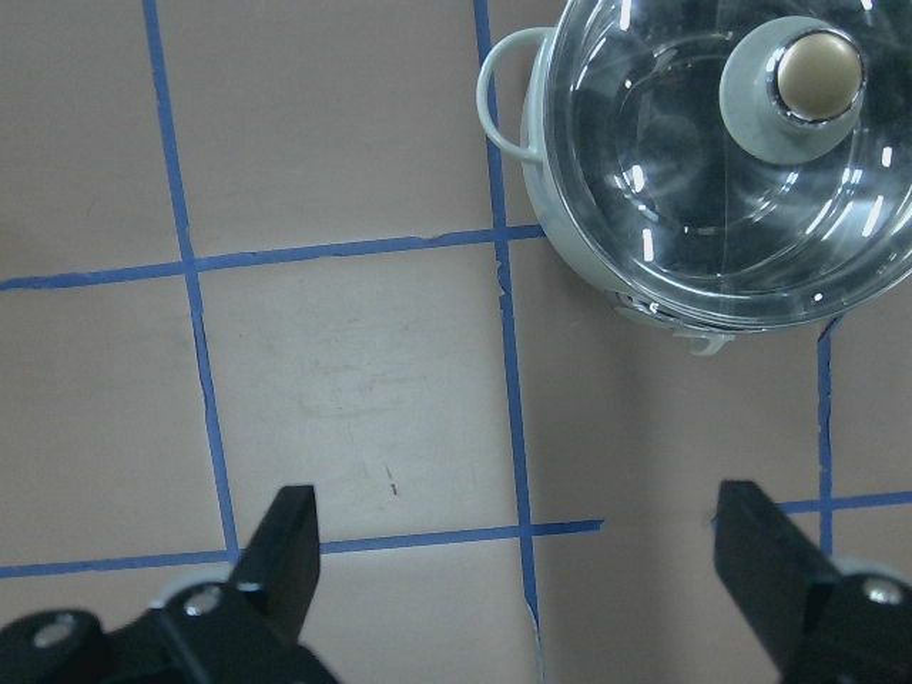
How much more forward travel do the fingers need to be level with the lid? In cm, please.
32.5 centimetres
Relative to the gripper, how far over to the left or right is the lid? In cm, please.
13.3 centimetres right
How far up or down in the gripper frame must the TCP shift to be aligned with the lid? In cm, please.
10.4 centimetres up
